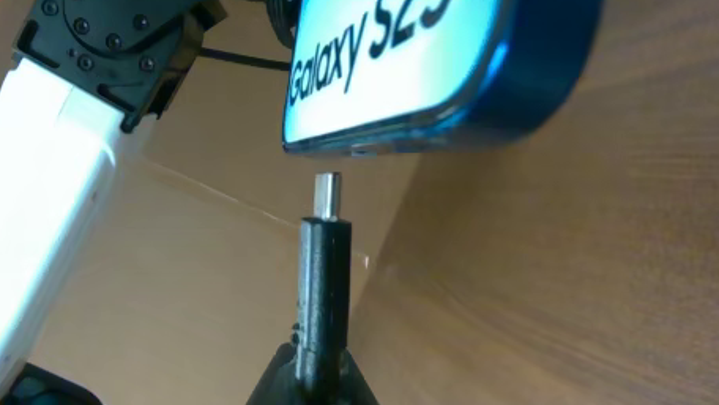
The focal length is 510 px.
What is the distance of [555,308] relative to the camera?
1.510 ft

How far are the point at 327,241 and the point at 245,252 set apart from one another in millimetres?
801

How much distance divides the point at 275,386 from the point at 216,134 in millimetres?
813

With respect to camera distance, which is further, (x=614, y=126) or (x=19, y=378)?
(x=614, y=126)

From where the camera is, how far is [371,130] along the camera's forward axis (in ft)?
0.201

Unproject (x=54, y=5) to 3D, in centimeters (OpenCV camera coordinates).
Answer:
(-12.8, -8.3, 20.2)

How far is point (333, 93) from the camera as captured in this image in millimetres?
77

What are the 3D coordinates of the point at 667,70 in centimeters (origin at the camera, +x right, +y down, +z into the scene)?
(26.7, -11.6, 45.9)

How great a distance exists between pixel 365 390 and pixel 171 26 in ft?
0.623

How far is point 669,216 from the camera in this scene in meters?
0.392

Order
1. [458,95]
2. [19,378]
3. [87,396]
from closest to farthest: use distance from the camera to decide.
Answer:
[458,95] < [19,378] < [87,396]

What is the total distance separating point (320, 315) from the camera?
82 mm

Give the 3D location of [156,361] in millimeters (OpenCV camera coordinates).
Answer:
(-331, 260, 820)

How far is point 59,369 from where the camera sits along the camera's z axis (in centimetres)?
78.5

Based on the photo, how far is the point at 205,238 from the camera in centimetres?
84.1

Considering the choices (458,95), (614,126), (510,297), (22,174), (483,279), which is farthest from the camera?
(483,279)

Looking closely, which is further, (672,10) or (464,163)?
(464,163)

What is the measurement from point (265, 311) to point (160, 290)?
0.177 meters

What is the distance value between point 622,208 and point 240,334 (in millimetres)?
627

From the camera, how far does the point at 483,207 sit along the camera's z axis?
65.4 centimetres

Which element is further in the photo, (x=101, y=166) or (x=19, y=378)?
(x=19, y=378)

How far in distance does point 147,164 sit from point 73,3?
657 mm

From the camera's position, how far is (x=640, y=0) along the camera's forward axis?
53.6 centimetres
